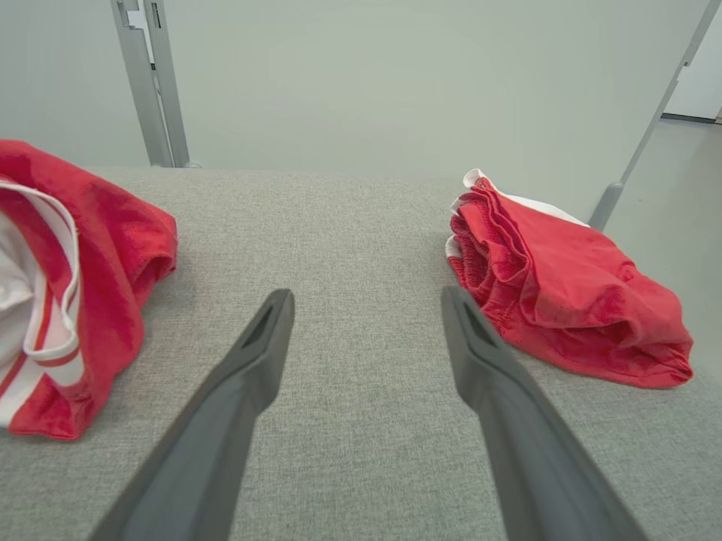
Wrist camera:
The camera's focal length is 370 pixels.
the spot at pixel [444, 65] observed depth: 676 mm.
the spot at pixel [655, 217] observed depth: 1608 mm.
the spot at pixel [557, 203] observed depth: 896 mm.
